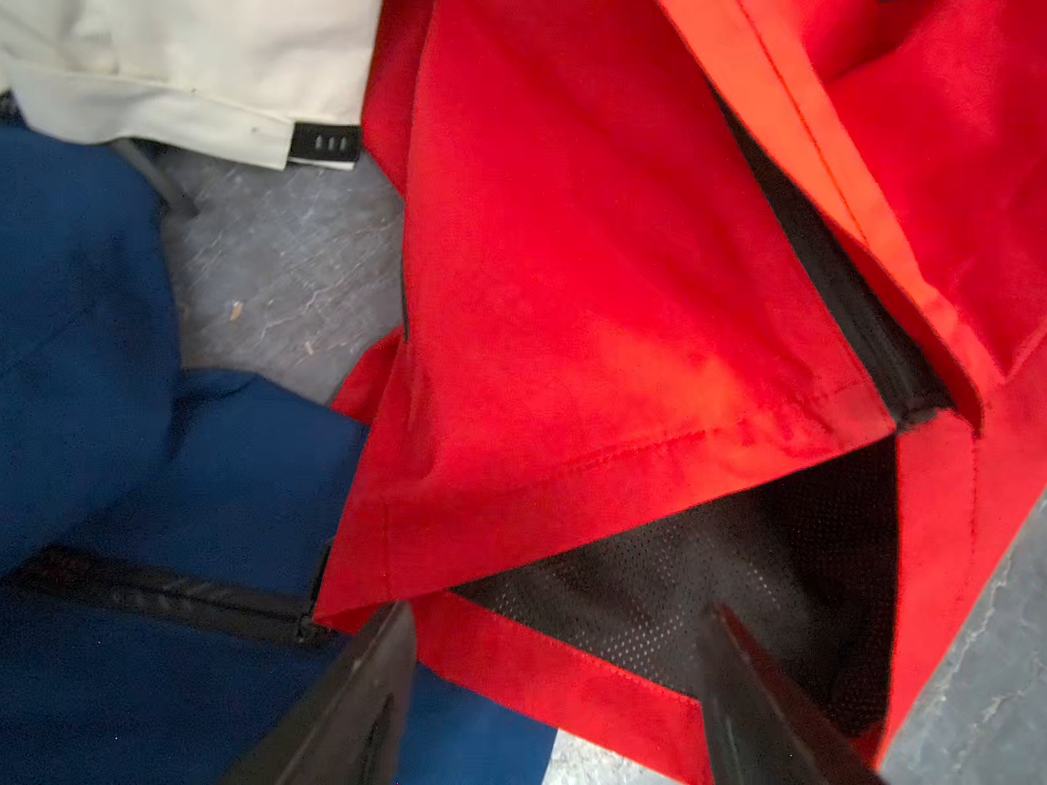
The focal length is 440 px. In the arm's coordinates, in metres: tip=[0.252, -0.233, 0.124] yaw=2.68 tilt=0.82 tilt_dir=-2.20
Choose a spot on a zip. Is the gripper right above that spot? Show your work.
Zip: pixel (76, 576)
Where the gripper would land: (516, 595)
Error right in the image: about -0.148 m
Error up in the image: about 0.007 m
Image right, in the arm's axes = (cos(yaw), sin(yaw)) = (cos(2.68), sin(2.68)) = (-0.895, 0.445)
Image up, in the arm's axes = (-sin(yaw), cos(yaw)) = (-0.445, -0.895)
Move = error right * image right + error up * image up = -0.148 * (-0.895, 0.445) + 0.007 * (-0.445, -0.895) = (0.129, -0.072) m
New position = tip + move = (0.252, -0.233) + (0.129, -0.072) = (0.381, -0.305) m
Distance to move = sqrt(0.129^2 + (-0.072)^2) = 0.148 m
Lined up (within 0.02 m)? 0.148 >= 0.02, so no
